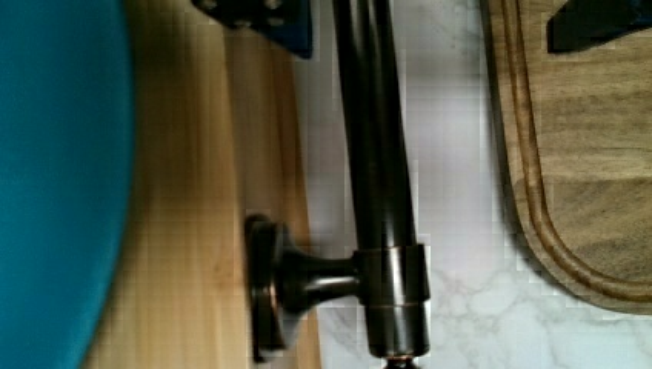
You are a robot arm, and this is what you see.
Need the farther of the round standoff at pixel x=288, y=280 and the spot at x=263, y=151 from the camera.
The spot at x=263, y=151.
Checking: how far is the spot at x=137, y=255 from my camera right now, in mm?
127 millimeters.
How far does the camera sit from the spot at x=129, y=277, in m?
0.126 meters.
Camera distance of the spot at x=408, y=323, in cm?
Maybe 15.7 centimeters.
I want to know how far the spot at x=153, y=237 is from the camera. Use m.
I'd estimate 0.127 meters.
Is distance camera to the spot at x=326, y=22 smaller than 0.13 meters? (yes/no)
No.
